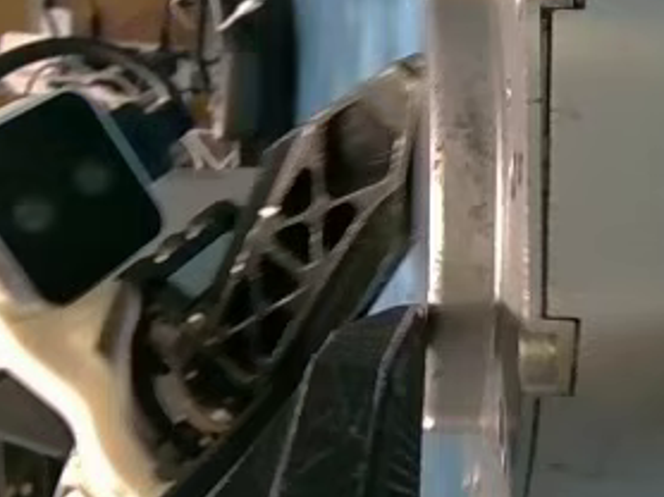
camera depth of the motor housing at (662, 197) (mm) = 78
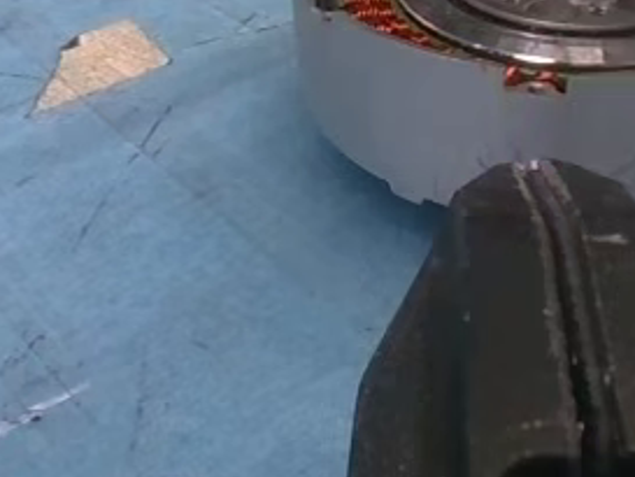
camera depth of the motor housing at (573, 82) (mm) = 118
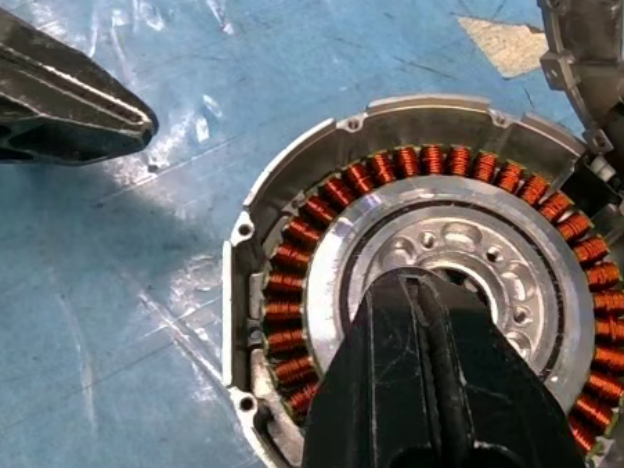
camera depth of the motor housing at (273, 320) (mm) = 112
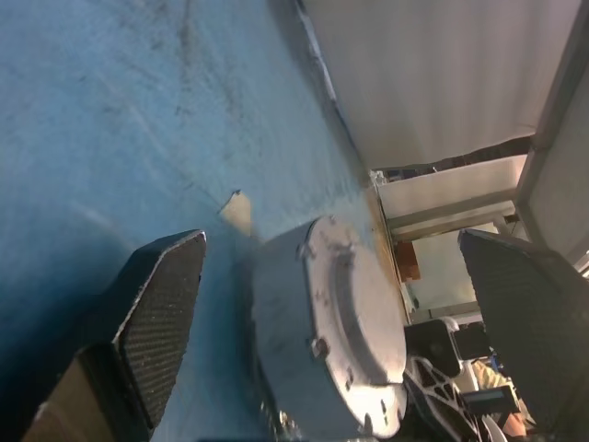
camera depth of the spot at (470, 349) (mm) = 255
